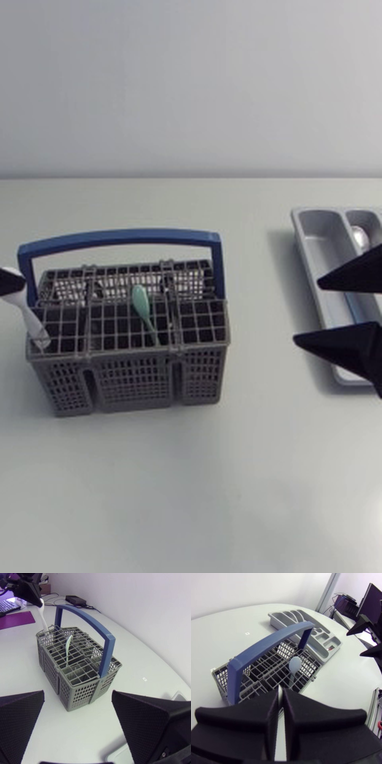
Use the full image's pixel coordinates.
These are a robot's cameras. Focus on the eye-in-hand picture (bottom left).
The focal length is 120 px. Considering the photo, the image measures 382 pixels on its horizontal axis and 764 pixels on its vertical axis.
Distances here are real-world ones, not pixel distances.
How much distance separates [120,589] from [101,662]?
747 mm

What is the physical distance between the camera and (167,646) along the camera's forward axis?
59.6 centimetres

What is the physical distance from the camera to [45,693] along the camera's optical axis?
1.045ft

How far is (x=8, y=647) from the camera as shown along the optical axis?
412 millimetres

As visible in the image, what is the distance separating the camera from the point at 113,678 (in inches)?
12.29

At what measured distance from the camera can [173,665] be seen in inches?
23.13

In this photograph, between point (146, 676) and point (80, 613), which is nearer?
point (80, 613)

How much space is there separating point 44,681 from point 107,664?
0.714ft

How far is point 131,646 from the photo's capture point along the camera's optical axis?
639 millimetres

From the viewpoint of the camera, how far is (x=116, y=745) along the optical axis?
25.9cm

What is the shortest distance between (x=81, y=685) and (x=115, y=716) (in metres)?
0.158

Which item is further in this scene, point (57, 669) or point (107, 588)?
point (107, 588)

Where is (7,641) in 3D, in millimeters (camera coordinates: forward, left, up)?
(440, 402, 124)

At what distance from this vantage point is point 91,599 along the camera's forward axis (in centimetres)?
100.9

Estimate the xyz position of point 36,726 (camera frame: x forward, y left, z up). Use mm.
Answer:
(245, 139, -144)

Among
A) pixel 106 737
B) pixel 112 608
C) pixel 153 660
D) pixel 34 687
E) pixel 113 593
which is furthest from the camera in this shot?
pixel 112 608

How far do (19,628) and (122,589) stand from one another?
0.717 m
